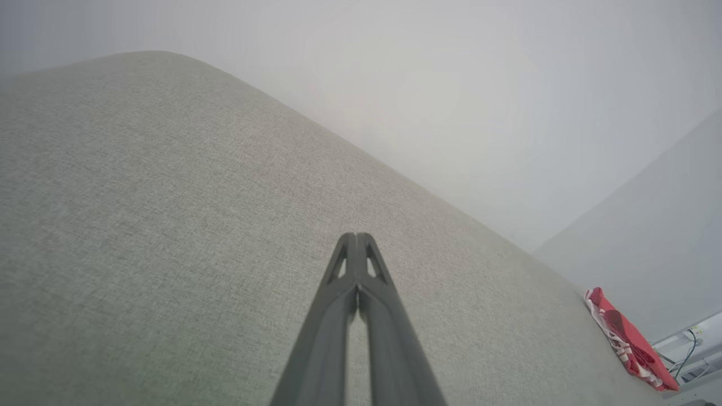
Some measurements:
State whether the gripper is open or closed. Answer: Closed, or nearly so.
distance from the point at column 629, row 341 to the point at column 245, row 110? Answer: 73.2cm
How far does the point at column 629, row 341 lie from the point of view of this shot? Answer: 46.2cm
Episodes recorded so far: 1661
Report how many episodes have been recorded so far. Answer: So far, 1661 episodes have been recorded.
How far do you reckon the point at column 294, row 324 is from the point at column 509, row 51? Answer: 62.9cm
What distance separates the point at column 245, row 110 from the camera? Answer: 36.0cm
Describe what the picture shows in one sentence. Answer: A gripper is held over a plain grey surface beside a pale wall, with a red and white cloth and some cables off to the right.
